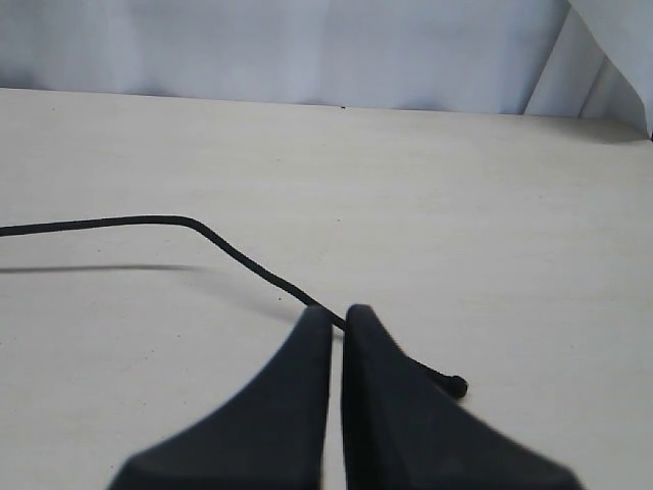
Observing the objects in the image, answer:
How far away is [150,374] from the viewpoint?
0.32 metres

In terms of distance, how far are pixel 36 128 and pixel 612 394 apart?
24.14 inches

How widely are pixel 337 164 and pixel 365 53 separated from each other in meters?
0.19

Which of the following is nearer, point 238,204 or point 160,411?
point 160,411

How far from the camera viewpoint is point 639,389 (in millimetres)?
356

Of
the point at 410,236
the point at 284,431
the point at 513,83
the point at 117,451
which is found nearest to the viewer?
the point at 284,431

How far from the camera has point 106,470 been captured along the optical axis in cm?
27.1

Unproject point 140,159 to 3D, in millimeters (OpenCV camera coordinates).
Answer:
(-198, -70, 540)

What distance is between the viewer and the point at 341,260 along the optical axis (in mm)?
436

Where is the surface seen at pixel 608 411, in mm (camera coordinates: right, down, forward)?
(188, 124, 337)

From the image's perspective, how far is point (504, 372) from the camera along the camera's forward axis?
1.166ft

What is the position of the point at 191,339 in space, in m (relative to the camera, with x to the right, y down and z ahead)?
(-0.093, 0.079, 0.348)

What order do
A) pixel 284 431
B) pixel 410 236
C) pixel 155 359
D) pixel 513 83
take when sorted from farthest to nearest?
pixel 513 83, pixel 410 236, pixel 155 359, pixel 284 431

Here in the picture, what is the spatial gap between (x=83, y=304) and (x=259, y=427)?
0.34 metres

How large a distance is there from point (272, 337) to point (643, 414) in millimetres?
255

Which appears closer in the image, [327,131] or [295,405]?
[295,405]

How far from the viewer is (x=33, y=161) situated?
1.686 ft

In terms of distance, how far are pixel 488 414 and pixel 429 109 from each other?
0.51 meters

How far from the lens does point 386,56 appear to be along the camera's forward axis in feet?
2.24

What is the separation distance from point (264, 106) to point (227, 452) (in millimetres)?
667

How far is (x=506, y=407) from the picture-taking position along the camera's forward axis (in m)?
0.33

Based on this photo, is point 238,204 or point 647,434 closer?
point 647,434

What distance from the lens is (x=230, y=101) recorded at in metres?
0.69
